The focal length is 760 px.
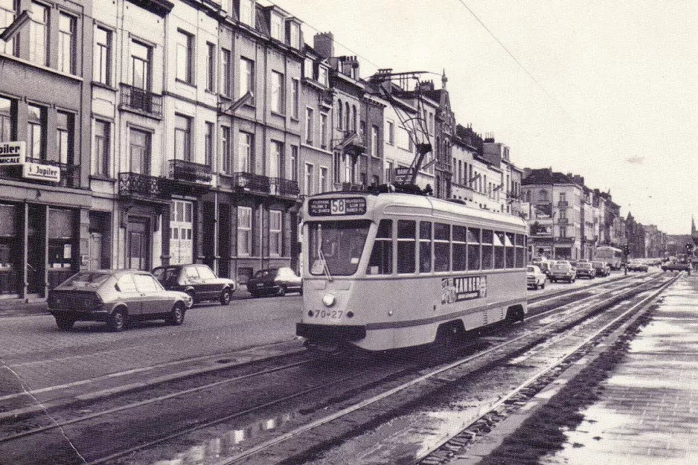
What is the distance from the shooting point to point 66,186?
2825 centimetres

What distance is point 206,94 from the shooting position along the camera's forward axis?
37.1m

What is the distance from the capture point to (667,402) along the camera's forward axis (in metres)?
9.46

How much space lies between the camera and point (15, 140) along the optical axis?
26.4 meters

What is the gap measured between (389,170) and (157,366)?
152 ft

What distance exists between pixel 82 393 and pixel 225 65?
30.5 m

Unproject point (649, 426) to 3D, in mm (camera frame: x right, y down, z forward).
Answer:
(3184, 2060, 8078)

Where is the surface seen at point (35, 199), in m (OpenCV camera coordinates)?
(-11.02, -1.15, 26.77)

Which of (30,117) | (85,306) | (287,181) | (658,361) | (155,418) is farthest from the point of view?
(287,181)

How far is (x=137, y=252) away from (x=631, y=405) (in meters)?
26.3

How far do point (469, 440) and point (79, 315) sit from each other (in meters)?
12.8

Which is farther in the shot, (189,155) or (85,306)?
(189,155)

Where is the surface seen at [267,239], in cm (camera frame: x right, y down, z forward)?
(-446, 41, 4166)

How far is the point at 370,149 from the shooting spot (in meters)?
54.6

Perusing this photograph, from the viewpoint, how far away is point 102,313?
17.9m

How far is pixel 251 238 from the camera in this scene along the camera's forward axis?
4034cm

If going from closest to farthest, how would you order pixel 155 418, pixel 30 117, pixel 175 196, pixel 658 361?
1. pixel 155 418
2. pixel 658 361
3. pixel 30 117
4. pixel 175 196

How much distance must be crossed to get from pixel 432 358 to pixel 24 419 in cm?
750

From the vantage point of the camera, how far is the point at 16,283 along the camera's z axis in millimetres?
26797

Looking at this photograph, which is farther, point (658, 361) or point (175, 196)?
point (175, 196)

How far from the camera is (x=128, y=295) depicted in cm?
1870

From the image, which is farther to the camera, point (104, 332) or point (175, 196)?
point (175, 196)

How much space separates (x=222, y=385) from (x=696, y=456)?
6.42m
